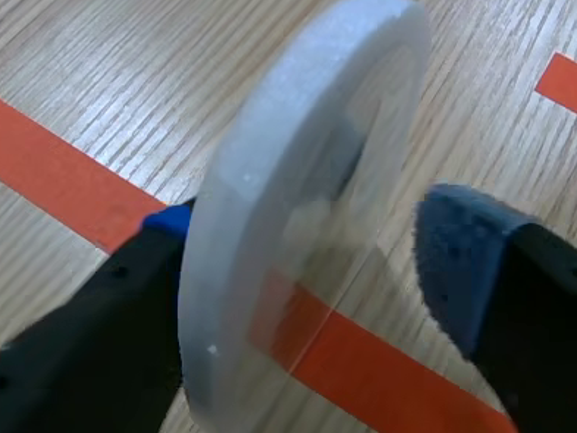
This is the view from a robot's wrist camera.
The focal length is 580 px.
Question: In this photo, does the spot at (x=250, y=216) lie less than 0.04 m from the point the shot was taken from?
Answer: no

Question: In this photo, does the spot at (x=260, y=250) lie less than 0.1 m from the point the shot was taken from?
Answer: yes

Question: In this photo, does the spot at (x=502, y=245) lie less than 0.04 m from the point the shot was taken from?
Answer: no

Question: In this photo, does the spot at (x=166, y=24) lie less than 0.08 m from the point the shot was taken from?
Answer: no

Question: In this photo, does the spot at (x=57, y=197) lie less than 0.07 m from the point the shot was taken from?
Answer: no

